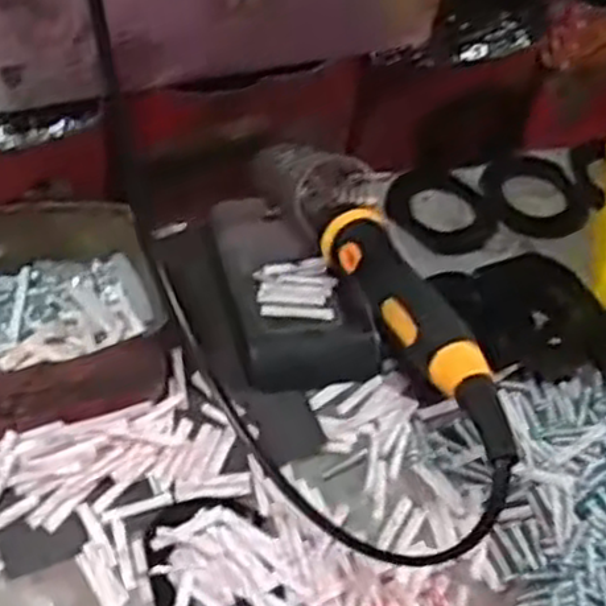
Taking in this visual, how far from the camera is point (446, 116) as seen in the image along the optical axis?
0.512 meters

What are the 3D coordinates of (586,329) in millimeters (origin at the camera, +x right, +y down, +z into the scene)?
(131, 13, 455)

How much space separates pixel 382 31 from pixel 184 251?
134mm

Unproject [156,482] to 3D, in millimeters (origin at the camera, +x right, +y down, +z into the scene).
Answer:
(-59, 72, 373)

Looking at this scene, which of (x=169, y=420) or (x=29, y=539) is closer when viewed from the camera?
(x=29, y=539)

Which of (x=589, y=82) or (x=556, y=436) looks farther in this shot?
(x=589, y=82)

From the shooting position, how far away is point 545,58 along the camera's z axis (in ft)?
1.691

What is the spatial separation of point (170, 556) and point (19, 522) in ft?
0.199

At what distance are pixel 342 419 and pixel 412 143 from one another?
17.4cm

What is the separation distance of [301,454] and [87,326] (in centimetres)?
10.5

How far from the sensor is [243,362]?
0.420 metres

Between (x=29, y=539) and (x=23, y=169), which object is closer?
(x=29, y=539)

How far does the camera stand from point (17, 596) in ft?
1.117

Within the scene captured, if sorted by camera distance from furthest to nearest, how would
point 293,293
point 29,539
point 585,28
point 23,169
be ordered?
point 585,28, point 293,293, point 23,169, point 29,539

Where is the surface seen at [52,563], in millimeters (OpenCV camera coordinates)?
(-96, 99, 350)

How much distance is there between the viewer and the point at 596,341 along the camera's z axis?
45.1cm

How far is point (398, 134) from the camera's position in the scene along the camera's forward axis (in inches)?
20.02

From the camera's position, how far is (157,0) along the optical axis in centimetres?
37.2

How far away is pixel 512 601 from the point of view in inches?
14.45

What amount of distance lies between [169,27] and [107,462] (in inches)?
6.86

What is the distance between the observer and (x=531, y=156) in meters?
0.541

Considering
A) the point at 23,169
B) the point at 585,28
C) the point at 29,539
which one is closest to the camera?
the point at 29,539

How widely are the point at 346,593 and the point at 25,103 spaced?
9.01 inches
